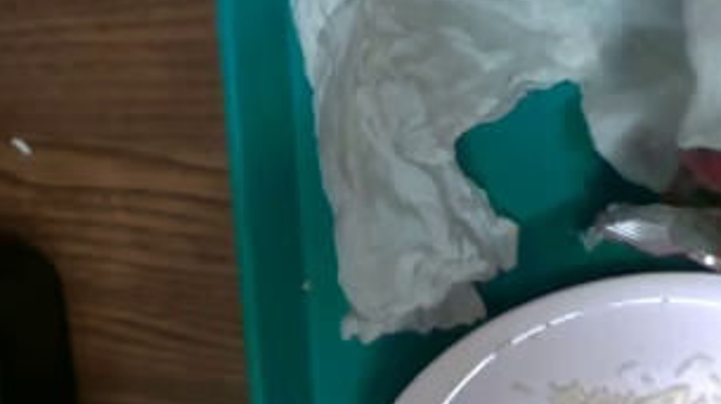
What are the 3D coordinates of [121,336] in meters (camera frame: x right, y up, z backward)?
(-0.073, -0.042, -0.251)

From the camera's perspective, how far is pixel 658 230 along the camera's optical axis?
17.4cm

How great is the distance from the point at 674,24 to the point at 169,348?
6.93 inches

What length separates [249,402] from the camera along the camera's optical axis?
225mm

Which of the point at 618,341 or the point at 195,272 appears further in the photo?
the point at 195,272

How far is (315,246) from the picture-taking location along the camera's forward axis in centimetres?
22.8

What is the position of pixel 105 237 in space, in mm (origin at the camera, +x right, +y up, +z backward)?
(-76, -11, -244)

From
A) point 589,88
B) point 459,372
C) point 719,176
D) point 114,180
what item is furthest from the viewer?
point 114,180

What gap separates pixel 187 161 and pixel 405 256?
0.07m

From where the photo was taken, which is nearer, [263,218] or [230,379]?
[263,218]

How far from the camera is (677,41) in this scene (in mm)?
171

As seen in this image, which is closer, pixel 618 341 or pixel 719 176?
pixel 719 176

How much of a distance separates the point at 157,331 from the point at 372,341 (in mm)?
68

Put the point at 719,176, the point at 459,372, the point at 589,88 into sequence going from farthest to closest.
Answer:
the point at 459,372
the point at 589,88
the point at 719,176

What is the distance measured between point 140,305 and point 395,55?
0.391 feet

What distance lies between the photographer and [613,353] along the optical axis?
0.21 metres

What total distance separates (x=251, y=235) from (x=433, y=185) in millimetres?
55

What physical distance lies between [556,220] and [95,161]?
136 millimetres

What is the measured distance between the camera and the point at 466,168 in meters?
0.21

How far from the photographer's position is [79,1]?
22.9cm

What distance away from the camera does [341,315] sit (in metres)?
0.23

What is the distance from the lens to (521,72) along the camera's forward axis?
189mm

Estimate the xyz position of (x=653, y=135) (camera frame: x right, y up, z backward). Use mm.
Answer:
(69, 16, -174)
